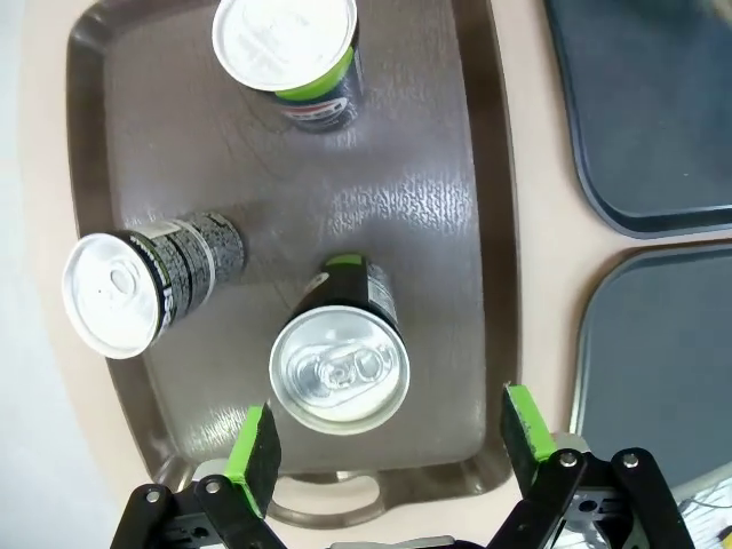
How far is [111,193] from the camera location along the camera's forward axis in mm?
255

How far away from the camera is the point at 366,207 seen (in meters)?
0.253

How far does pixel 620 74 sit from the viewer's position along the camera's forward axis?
22.7 cm

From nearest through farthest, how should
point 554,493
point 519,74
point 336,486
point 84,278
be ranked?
point 554,493 < point 84,278 < point 519,74 < point 336,486

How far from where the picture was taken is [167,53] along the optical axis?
0.761 feet

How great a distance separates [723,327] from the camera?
0.265 metres

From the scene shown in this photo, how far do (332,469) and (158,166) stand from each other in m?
0.255

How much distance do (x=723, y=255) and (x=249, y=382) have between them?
1.284 feet

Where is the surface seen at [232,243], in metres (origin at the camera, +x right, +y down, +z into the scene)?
(-0.078, -0.022, 0.235)

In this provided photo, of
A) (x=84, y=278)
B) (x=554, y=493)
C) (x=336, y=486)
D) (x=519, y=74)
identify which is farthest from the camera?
(x=336, y=486)

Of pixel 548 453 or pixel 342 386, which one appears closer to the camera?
pixel 548 453

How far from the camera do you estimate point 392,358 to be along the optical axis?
149 millimetres

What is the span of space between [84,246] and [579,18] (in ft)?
1.055

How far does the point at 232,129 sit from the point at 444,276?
165 mm

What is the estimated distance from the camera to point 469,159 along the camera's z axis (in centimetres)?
24.4

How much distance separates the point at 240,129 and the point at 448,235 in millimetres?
148

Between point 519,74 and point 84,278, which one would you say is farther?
point 519,74

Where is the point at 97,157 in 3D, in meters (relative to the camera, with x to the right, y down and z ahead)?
(-0.192, -0.088, 0.244)

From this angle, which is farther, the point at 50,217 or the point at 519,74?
the point at 50,217

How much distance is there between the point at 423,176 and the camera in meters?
0.247

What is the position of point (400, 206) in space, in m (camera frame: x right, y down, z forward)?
(0.021, -0.045, 0.252)

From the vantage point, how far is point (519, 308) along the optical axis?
24.0 cm

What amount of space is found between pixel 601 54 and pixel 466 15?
10.0 cm
